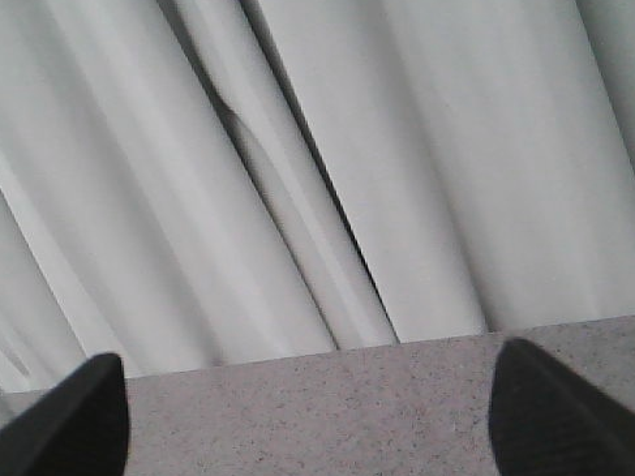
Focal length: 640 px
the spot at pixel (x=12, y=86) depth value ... 69.2 cm
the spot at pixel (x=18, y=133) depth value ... 71.3 cm
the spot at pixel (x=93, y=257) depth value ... 77.1 cm
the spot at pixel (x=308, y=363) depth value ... 72.6 cm
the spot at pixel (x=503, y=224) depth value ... 61.8 cm
